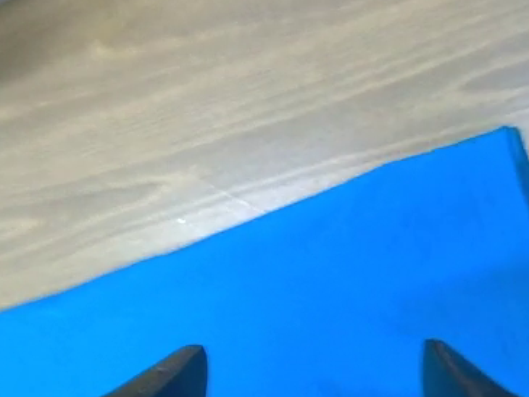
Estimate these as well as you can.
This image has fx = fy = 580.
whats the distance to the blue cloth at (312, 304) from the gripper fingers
roughly 4.4 in

